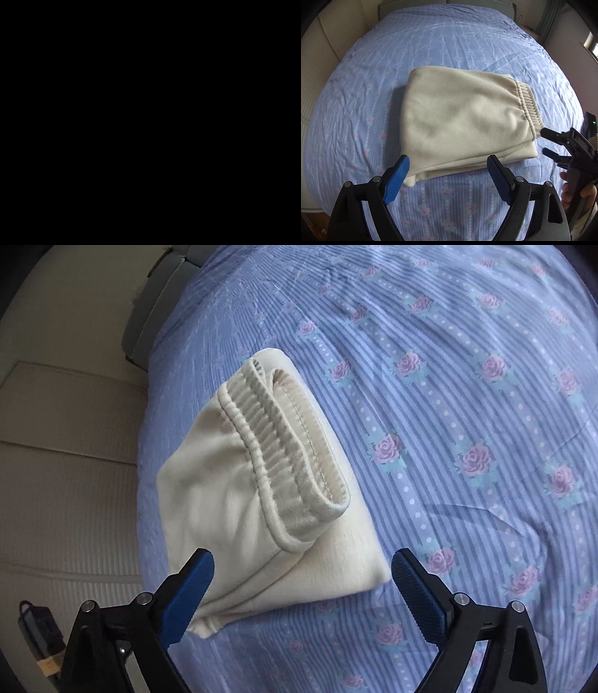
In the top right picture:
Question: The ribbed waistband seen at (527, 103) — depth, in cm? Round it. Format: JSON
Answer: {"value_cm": 22}

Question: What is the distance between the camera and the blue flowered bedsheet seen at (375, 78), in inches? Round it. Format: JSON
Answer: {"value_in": 13}

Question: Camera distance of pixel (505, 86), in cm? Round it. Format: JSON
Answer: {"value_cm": 24}

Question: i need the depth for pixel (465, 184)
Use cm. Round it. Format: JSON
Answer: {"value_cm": 22}

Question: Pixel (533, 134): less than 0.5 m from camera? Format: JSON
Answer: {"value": true}

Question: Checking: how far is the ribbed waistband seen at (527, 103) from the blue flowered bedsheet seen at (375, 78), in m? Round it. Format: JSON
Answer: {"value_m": 0.47}

